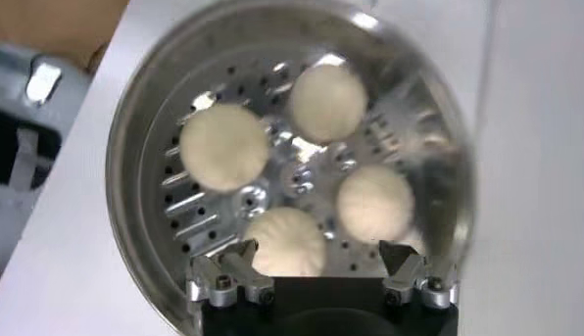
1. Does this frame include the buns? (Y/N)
Y
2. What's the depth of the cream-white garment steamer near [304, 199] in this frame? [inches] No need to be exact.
not found
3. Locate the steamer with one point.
[134, 185]
